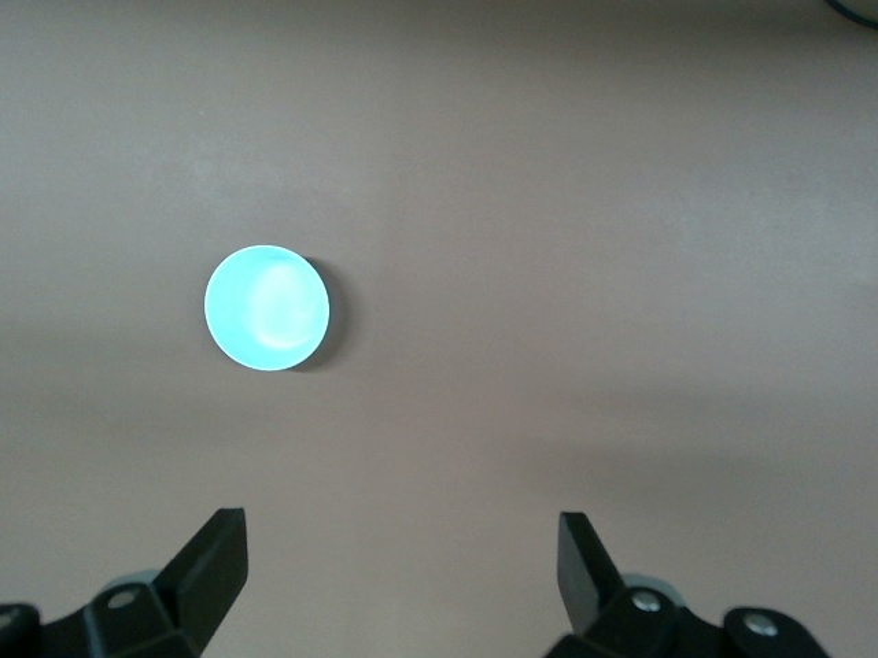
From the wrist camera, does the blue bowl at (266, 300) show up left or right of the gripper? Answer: Left.
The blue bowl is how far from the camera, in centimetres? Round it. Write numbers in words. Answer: Fifty-four centimetres.
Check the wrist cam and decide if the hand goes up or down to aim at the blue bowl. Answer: Up.
